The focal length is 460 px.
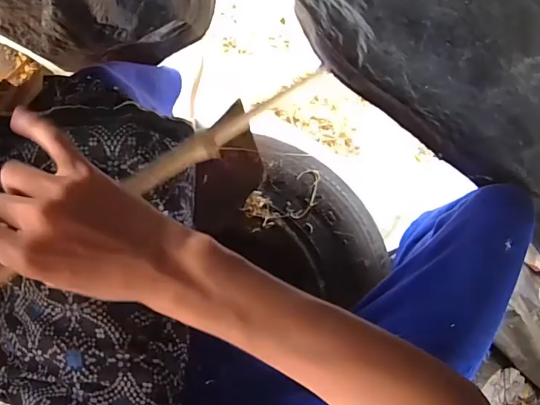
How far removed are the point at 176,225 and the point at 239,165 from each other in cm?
38.2

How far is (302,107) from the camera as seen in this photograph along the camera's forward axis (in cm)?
101.4

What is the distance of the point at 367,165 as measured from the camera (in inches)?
42.16

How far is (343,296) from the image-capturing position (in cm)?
72.3

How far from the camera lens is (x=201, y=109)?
1097mm

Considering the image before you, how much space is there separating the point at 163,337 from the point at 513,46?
386mm

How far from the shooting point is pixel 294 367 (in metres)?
0.269

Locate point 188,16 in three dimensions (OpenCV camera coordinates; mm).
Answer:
(-112, -282, 645)

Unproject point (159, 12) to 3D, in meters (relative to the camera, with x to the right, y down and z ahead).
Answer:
(-0.145, -0.272, 0.596)

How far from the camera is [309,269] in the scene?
2.435 feet

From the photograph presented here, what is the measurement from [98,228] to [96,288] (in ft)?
0.121

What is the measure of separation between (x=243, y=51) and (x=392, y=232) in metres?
0.550

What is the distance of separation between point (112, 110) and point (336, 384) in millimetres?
305

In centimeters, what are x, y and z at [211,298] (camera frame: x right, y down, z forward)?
(-3.3, 5.6, 26.0)

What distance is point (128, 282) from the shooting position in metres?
0.252

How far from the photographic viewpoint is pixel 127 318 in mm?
342

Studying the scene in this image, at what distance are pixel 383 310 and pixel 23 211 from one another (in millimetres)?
371

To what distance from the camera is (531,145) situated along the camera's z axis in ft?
1.463
